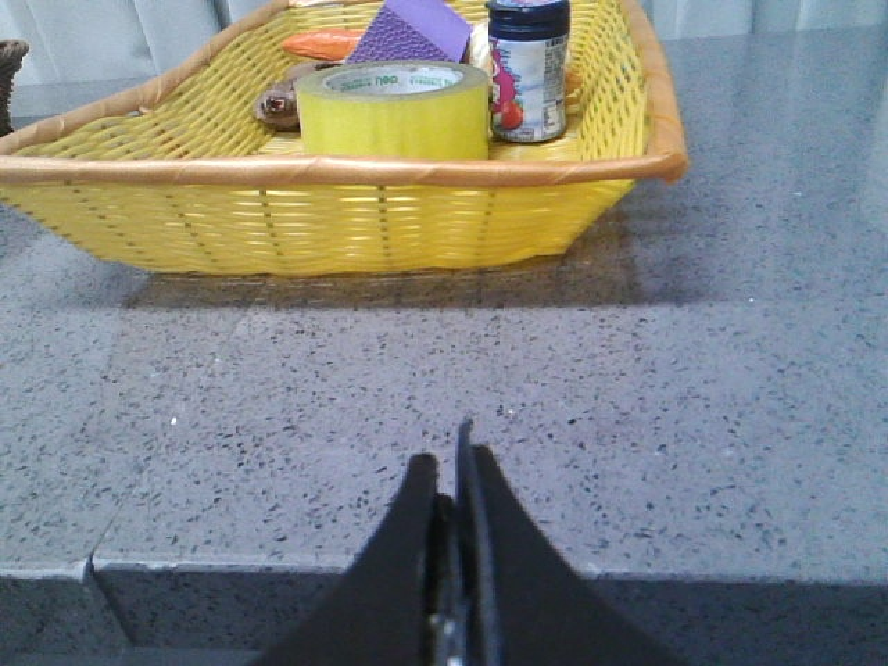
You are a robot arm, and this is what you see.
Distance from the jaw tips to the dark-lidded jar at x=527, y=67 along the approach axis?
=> Estimated 13.1 in.
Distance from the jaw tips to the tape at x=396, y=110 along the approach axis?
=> Estimated 10.6 in.
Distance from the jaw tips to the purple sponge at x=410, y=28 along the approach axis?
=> Estimated 14.8 in.
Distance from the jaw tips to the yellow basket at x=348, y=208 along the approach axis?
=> Estimated 6.6 in.
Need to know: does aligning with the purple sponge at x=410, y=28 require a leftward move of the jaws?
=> Yes
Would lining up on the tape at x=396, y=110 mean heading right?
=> No
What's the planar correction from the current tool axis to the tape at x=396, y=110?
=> It's 1.1 in left and 1.8 in up.
